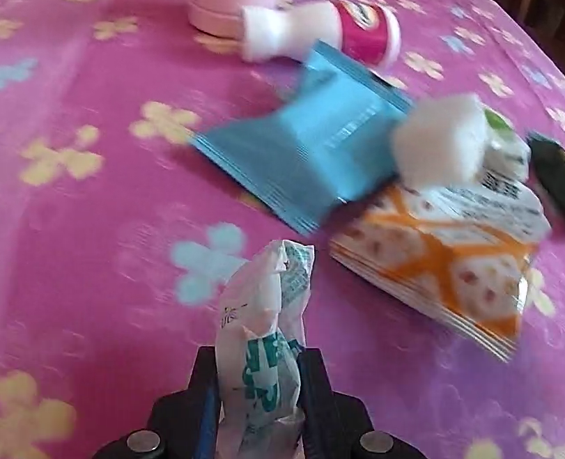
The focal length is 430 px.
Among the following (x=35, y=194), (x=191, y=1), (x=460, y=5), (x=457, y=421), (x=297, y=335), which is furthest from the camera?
(x=460, y=5)

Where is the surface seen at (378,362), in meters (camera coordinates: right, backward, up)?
(0.038, -0.161, -0.052)

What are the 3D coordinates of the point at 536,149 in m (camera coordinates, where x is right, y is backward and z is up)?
(0.184, -0.268, 0.060)

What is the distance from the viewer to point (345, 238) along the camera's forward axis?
0.182 m

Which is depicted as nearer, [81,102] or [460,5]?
[81,102]

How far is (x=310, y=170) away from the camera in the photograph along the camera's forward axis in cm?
19.2

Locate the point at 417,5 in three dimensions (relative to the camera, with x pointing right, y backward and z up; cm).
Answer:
(16.9, -46.0, 27.8)

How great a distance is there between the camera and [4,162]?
0.614 ft

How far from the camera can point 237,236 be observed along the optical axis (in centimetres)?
18.6

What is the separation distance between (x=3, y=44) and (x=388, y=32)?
28.8 centimetres

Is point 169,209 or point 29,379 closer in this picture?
point 29,379

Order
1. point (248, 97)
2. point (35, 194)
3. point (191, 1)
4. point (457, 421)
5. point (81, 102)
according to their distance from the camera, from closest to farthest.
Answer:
point (457, 421)
point (35, 194)
point (81, 102)
point (248, 97)
point (191, 1)

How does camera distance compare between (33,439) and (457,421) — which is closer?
(33,439)

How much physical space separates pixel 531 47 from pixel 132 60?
1.743 feet

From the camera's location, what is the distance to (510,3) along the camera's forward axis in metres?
1.115

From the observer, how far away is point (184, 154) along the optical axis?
0.696ft

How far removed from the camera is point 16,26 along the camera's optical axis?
11.02 inches

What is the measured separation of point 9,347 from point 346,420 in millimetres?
126

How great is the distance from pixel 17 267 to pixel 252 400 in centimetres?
12.1

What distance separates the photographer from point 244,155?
0.657 feet

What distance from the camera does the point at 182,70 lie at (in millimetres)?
261

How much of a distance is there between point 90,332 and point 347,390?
99 millimetres

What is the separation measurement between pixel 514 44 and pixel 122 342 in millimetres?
572
